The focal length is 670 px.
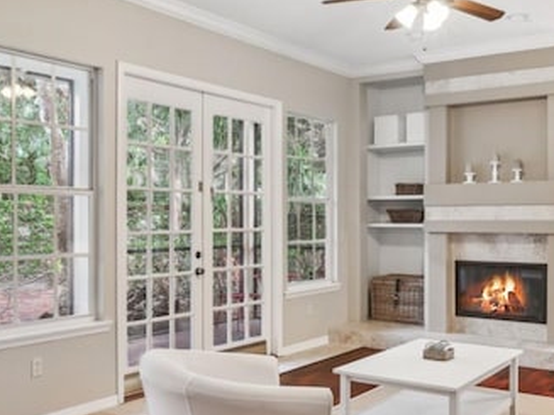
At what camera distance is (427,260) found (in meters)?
6.36

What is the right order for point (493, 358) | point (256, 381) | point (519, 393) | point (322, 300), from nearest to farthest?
1. point (256, 381)
2. point (493, 358)
3. point (519, 393)
4. point (322, 300)

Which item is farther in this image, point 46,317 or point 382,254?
point 382,254

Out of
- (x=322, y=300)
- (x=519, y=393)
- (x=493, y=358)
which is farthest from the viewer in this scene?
(x=322, y=300)

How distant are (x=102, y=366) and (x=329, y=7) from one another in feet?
10.0

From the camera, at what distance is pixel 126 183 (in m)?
4.71

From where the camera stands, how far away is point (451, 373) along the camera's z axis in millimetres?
3621

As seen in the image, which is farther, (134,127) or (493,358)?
(134,127)

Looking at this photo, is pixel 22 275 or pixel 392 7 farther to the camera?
pixel 392 7

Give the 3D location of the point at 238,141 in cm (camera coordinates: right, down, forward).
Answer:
(-32, -56, 576)

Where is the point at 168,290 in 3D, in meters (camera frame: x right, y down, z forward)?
(-0.81, 0.63, 5.08)

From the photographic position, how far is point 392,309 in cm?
690

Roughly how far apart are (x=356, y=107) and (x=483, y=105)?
56.3 inches

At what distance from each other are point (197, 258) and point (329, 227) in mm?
1956

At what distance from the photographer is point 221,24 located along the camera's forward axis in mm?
5445

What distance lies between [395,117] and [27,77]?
153 inches

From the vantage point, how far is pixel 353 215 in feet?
23.2

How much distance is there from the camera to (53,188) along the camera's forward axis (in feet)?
14.2

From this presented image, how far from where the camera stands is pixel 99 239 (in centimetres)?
457

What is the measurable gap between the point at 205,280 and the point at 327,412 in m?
3.02

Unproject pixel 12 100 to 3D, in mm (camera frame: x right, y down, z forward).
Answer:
(-1578, -639, 4167)

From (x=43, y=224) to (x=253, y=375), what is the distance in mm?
1983

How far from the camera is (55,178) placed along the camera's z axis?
174 inches
